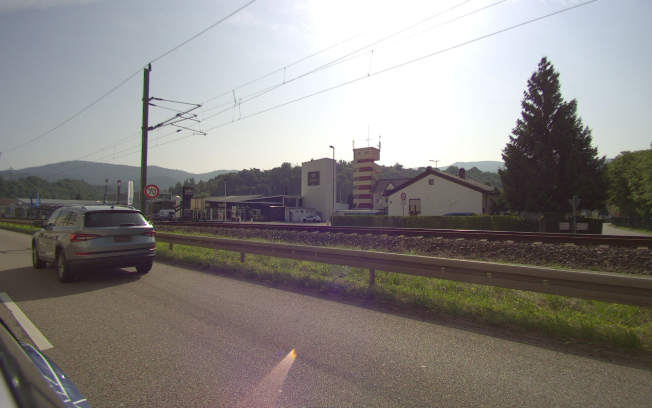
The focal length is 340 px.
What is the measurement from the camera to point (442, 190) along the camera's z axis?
31800mm

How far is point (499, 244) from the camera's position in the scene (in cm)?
907

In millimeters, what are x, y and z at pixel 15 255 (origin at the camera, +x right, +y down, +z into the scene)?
(-12218, 2041, 13528)

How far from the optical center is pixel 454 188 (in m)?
31.1

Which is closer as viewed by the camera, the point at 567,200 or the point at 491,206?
the point at 567,200

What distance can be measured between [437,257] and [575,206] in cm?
1853

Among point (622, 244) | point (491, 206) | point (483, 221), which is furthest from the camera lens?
point (491, 206)

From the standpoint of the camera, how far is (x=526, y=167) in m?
25.6

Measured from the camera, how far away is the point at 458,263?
810 cm

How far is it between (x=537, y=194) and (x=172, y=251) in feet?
85.9

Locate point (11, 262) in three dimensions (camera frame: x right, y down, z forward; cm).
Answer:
(-1043, 194, 1141)

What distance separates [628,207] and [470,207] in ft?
112

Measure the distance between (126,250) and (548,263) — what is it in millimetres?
8344

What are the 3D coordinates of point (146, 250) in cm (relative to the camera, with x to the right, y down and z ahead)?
(-315, 83, 611)

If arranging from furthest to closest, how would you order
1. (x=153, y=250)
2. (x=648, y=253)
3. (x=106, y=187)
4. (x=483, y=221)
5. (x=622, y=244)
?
(x=106, y=187), (x=483, y=221), (x=622, y=244), (x=648, y=253), (x=153, y=250)

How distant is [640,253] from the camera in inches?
270

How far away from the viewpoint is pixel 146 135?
65.8ft

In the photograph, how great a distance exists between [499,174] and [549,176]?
343cm

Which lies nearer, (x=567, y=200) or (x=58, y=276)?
(x=58, y=276)

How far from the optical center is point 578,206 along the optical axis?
21588 millimetres

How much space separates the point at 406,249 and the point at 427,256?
78 centimetres

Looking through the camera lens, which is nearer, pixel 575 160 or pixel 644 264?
pixel 644 264

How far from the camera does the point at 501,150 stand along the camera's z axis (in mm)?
29220
